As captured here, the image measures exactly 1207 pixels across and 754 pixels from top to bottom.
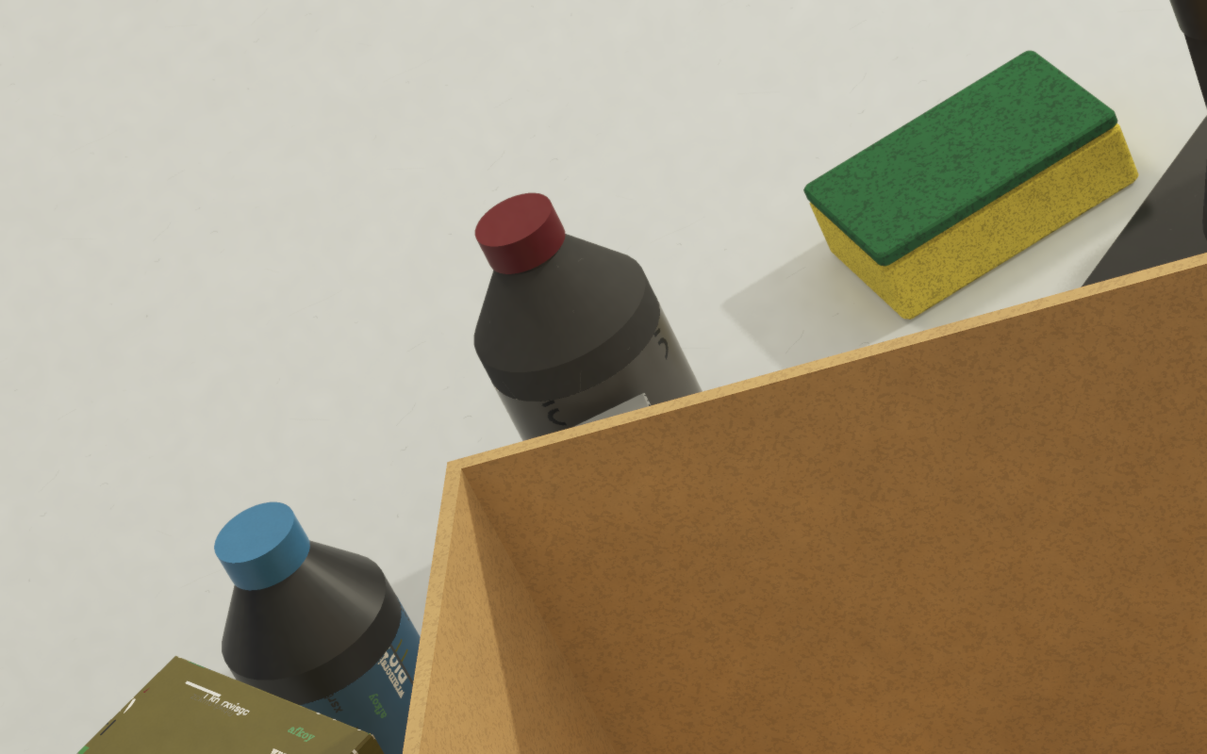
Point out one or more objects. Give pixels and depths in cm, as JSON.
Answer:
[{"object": "bottle", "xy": [316, 625], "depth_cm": 128.4}]

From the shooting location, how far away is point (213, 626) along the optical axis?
58.51 inches

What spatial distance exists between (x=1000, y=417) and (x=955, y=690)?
107 millimetres

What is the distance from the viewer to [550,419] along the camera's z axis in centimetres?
137.0

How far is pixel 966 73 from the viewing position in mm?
1581

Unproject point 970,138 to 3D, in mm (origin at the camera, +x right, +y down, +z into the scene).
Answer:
(144, -94, 1480)

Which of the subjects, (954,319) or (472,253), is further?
(472,253)

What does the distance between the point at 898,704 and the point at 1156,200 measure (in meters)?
0.357

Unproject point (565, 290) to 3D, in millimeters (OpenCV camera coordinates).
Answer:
(-14, -31, 1353)

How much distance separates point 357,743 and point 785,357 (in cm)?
38.9

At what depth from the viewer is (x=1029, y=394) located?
1078mm

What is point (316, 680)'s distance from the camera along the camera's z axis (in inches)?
50.62

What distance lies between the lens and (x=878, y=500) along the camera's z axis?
3.630ft

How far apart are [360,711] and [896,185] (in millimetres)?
327

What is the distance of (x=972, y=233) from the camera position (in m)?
1.454

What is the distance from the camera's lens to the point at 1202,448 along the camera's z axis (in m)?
1.086

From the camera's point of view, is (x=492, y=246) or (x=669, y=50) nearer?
(x=492, y=246)

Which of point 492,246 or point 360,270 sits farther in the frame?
point 360,270
